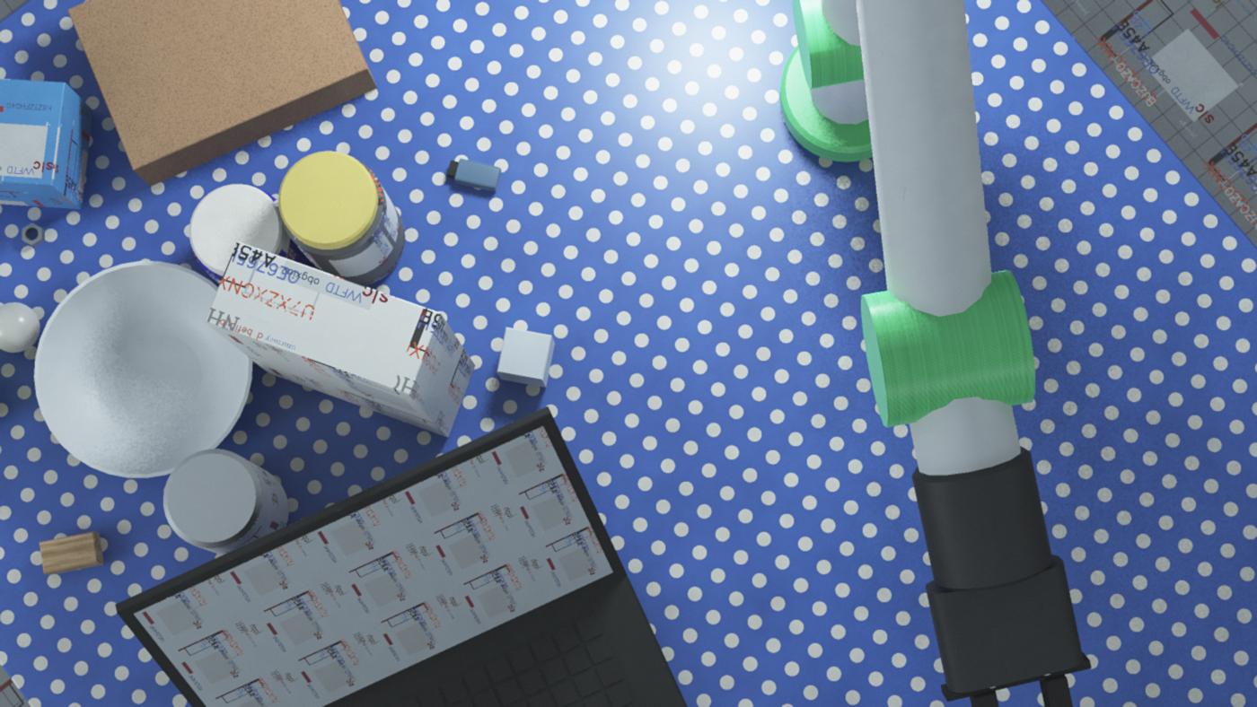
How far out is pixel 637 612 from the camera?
1.682 meters

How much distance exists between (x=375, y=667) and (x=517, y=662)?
0.109 meters

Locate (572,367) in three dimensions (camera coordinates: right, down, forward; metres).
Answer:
(-0.044, 0.011, 1.729)

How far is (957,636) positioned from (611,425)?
0.470 metres

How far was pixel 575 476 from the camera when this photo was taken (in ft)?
5.222

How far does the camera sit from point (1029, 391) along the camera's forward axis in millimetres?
1285

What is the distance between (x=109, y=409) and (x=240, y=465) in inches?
6.91

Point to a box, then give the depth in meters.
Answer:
(215,73), 1.725 meters

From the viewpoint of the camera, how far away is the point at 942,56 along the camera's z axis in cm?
125.0

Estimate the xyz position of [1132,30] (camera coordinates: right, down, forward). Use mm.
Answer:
(581, -373, 2512)

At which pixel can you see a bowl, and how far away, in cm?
(139, 370), 173.8 cm

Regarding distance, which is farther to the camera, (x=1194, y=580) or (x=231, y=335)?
(x=1194, y=580)

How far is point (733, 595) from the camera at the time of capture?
1693mm

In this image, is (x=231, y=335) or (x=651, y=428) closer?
(x=231, y=335)

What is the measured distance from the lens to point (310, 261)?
1.752m

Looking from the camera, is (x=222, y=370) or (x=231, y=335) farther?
(x=222, y=370)

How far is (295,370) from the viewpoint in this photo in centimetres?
163.3

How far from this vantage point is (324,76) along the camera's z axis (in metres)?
1.721

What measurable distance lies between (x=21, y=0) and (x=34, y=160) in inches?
37.52
